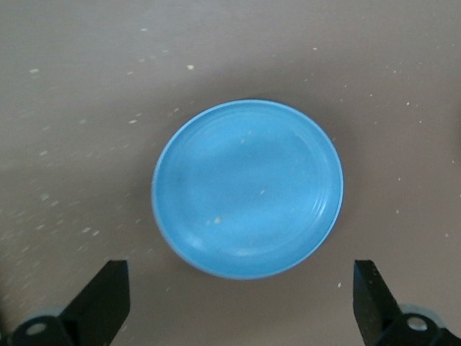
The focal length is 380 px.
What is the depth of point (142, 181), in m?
0.41
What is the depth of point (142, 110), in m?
0.39
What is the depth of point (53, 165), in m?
0.39
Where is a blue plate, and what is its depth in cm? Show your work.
Pixel: (247, 184)
Opposite edges: (152, 189), (342, 189)
Apparent size = 342 - 152 = 190 px
Physical size: about 20.0 cm
Distance = focal length * physical size / apparent size = 380 * 20.0 / 190 = 40.0 cm
